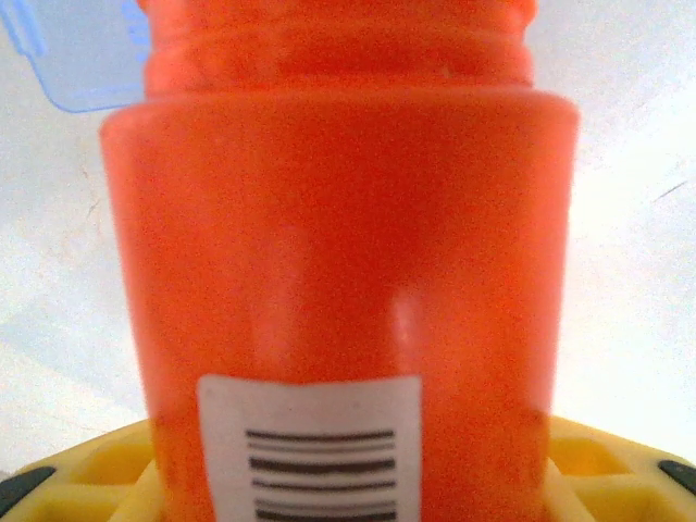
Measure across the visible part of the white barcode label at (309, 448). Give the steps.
Physical span ≈ 2.6 cm
Opposite edges: (203, 448), (420, 448)
Span in the image = 420 - 203 = 217 px
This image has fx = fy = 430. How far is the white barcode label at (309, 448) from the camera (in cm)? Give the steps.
Depth = focal length · physical span / span in the image = 430 · 2.6 / 217 = 5.2 cm
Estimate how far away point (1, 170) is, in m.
0.152
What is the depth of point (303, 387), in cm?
4.7
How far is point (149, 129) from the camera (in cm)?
4.5
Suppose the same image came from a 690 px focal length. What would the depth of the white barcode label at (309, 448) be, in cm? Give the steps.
Depth = focal length · physical span / span in the image = 690 · 2.6 / 217 = 8.3 cm
